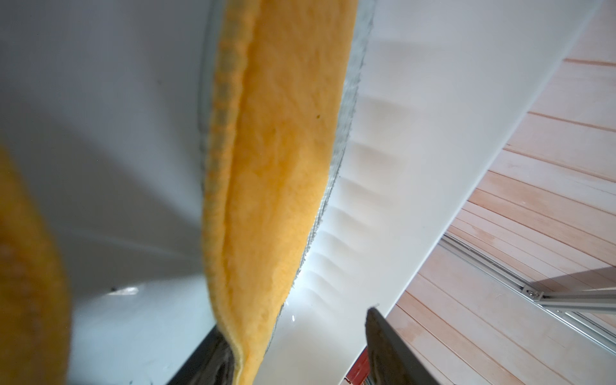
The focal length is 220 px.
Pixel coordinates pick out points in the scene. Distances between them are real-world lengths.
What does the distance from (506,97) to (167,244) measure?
12.9 cm

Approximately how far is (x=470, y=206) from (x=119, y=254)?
624 millimetres

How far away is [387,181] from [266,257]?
72mm

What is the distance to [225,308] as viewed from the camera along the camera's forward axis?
0.08 m

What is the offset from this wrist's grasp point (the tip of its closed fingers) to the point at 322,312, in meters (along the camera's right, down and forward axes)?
(0.018, 0.047, 0.099)

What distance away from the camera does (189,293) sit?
0.10m

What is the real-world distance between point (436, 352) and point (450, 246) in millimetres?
305

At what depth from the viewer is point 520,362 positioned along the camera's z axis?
582 millimetres

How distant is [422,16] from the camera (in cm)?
8.1

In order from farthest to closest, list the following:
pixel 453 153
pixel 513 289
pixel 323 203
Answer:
pixel 513 289 > pixel 323 203 > pixel 453 153

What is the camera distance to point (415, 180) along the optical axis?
106 mm

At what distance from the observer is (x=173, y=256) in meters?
0.08

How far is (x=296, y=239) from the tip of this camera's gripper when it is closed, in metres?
0.04

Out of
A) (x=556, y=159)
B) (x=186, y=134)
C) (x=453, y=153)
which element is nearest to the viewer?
(x=186, y=134)

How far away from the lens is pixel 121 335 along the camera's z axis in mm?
79

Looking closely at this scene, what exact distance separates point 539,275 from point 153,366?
821 mm

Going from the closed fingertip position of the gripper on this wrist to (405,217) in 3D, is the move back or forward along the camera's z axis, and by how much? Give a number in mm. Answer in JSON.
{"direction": "forward", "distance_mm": 21}

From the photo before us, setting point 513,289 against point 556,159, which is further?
point 513,289

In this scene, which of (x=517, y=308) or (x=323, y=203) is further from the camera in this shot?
(x=517, y=308)

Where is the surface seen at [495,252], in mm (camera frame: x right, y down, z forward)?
(540, 144, 600)

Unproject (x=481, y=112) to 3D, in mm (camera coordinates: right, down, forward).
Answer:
(68, -30, 82)

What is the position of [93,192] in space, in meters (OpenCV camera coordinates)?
(-0.050, -0.001, 0.052)

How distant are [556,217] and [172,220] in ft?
1.86

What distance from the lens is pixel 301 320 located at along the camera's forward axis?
0.21 meters

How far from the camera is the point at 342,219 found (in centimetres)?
14.4

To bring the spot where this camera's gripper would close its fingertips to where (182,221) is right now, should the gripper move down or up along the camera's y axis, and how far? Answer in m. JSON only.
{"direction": "up", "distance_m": 0.042}

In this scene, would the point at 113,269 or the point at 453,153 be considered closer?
the point at 113,269
